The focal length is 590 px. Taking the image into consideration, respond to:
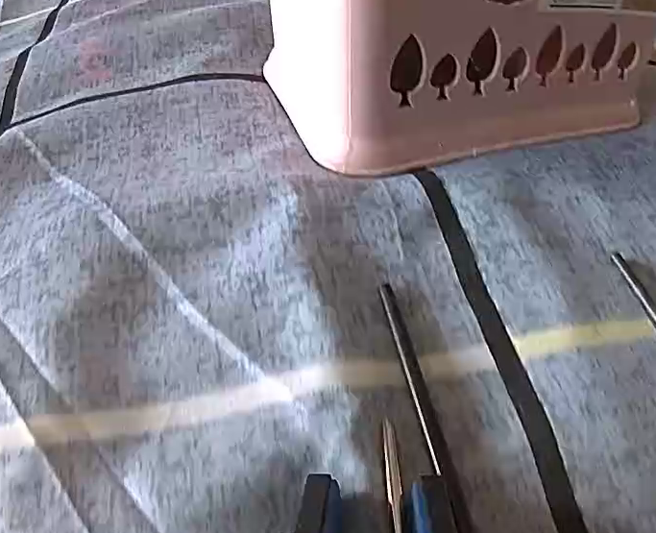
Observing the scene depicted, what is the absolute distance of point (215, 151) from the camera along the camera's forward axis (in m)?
0.208

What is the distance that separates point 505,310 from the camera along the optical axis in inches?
6.14

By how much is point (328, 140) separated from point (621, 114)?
12.5 centimetres

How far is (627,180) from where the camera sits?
7.70 inches

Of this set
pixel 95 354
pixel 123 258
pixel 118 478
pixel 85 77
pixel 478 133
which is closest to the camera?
pixel 118 478

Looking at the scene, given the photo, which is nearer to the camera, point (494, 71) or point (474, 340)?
point (474, 340)

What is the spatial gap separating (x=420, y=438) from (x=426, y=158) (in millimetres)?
104

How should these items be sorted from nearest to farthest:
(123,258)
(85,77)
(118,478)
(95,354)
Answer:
(118,478), (95,354), (123,258), (85,77)

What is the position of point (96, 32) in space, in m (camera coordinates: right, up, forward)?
(-0.126, 0.129, 0.285)

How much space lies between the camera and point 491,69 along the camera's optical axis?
19.0 cm

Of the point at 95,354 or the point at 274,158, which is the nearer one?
the point at 95,354

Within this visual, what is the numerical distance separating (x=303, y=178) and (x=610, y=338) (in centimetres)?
10.8

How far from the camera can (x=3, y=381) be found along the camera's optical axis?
0.469ft

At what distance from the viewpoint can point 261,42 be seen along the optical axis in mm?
263

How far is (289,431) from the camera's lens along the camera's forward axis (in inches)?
5.22

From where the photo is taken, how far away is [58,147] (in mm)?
214

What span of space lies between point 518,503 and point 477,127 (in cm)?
13.3

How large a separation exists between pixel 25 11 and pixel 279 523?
0.371 meters

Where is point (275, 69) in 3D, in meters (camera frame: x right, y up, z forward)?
(-0.023, 0.084, 0.241)

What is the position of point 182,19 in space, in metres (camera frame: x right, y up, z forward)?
(-0.078, 0.131, 0.285)

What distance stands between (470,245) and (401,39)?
6.7 centimetres

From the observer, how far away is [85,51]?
0.882 ft

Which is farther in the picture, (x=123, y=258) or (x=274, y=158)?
(x=274, y=158)
